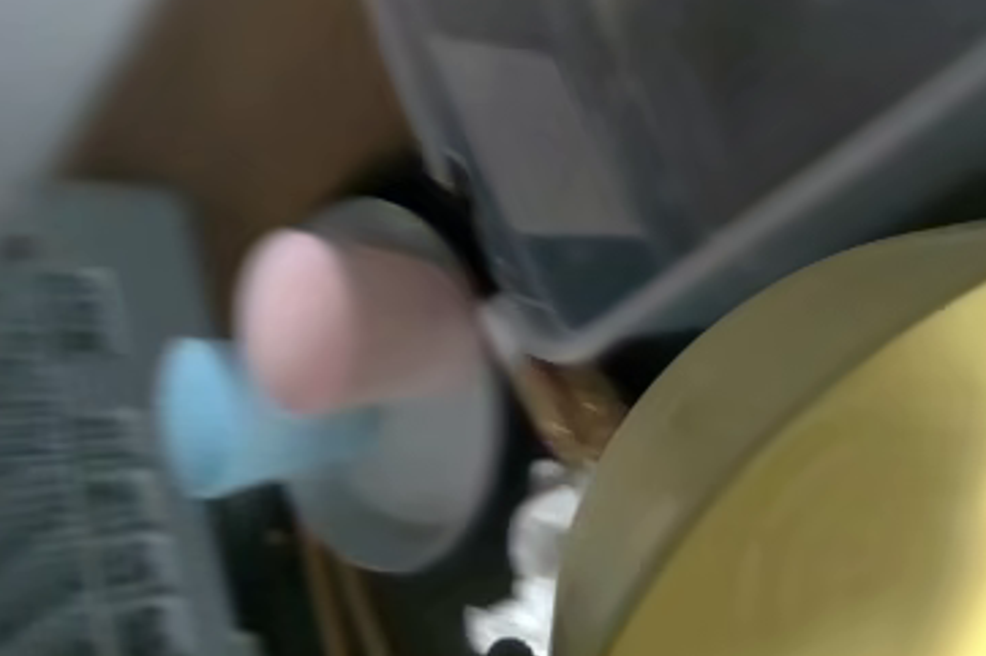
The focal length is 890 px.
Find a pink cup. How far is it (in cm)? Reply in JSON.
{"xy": [355, 311], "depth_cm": 36.3}
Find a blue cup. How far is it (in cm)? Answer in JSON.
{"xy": [241, 445], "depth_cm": 45.9}
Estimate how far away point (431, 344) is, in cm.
38.5
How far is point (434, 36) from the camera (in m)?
0.286
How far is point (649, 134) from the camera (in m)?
0.337
